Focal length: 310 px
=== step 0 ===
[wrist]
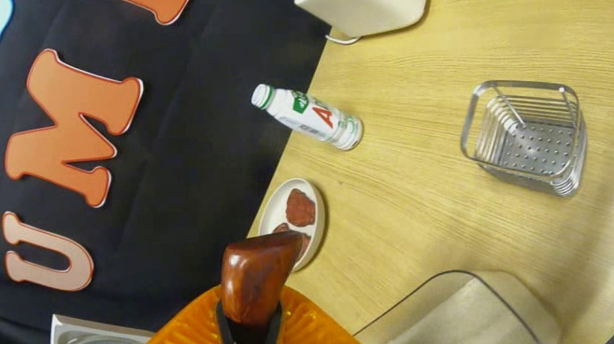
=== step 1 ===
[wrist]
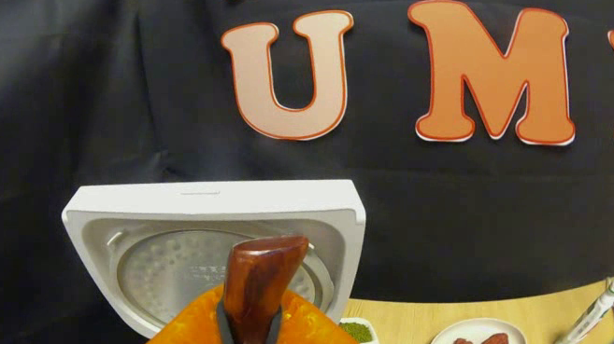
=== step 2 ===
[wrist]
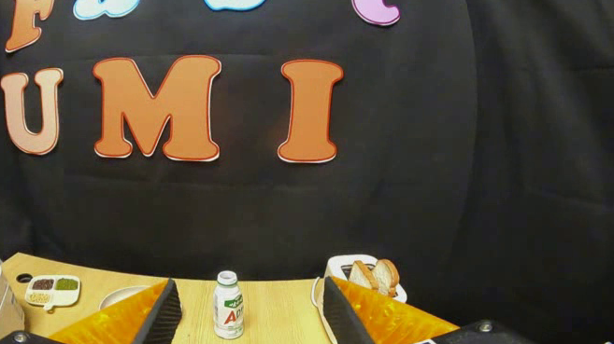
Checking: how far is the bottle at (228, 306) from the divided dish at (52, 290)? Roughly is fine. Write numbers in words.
Fifty-one centimetres.
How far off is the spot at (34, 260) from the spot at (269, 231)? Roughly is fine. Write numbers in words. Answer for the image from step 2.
Eighty centimetres.
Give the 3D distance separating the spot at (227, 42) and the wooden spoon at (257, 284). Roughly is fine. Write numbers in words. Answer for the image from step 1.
Seventy-two centimetres.
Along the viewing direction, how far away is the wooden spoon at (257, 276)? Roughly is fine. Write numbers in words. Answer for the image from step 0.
Ten centimetres.
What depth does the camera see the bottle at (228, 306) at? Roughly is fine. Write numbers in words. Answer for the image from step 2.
Forty-nine centimetres.
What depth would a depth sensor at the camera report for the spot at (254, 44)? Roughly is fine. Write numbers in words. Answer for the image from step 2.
Seventy centimetres.
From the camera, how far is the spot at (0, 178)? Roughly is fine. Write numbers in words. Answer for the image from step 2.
Sixty-eight centimetres.
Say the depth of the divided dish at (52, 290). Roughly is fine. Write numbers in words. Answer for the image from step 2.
Fifty-one centimetres.
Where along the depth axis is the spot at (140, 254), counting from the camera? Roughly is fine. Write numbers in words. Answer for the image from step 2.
Eighty centimetres.
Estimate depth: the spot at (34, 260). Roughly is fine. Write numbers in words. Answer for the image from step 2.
Sixty-three centimetres.
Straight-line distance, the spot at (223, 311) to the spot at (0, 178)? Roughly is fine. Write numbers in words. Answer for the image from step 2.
One hundred three centimetres.
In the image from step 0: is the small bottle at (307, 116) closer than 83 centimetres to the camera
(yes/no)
Yes.
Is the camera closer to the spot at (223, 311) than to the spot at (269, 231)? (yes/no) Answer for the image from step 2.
Yes.
